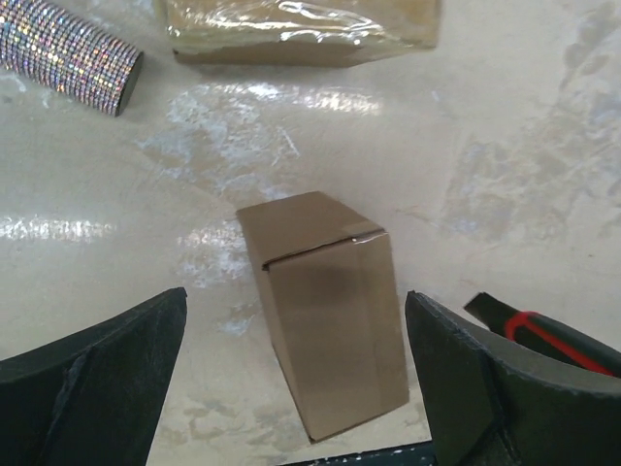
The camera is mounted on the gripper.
Prompt: How far are the tips of the gripper jaws from the glittery cylinder (m)?
Response: 0.163 m.

Prompt: how much to nudge the hand left or right for the red-and-black utility knife
Report lengths in m.
Response: 0.107 m to the right.

